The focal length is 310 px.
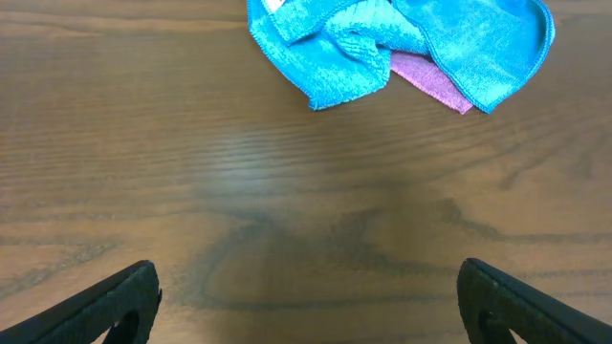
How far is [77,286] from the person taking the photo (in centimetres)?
16.5

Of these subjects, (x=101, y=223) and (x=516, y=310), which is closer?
(x=516, y=310)

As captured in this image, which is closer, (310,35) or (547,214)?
(547,214)

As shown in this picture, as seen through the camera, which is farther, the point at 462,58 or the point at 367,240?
the point at 462,58

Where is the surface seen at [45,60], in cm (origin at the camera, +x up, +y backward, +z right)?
(8.4, -23.6, -19.8)

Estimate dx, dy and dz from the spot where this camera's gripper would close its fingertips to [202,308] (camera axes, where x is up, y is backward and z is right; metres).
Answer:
(-0.040, -0.072, -0.054)

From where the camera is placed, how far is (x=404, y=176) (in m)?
0.221

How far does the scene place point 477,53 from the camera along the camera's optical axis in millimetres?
269

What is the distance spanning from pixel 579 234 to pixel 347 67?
0.673ft

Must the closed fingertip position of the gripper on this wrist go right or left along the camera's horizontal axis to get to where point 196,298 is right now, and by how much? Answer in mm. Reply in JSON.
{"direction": "left", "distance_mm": 58}

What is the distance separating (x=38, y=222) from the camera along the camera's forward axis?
0.179 m

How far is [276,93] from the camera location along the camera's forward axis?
0.245m

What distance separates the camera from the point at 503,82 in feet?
0.845

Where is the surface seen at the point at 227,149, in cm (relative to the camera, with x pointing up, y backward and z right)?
(1.5, -21.6, -5.3)

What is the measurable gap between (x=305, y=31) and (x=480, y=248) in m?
0.207

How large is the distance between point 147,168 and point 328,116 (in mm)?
133

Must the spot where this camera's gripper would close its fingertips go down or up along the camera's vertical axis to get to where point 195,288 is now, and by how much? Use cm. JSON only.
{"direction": "down", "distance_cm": 3.0}

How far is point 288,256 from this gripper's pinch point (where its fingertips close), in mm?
93

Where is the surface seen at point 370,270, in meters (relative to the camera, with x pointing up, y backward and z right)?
(-0.061, -0.187, 0.041)

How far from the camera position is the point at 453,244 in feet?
0.659

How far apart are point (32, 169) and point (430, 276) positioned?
0.844ft

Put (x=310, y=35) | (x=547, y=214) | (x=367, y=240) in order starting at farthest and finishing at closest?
(x=310, y=35) → (x=547, y=214) → (x=367, y=240)

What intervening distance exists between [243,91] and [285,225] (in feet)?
0.371

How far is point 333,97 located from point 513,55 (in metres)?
0.171

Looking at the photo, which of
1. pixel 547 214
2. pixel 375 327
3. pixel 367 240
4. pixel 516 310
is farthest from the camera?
pixel 547 214

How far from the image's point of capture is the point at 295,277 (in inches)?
7.10

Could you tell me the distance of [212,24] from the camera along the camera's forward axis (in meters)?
0.276
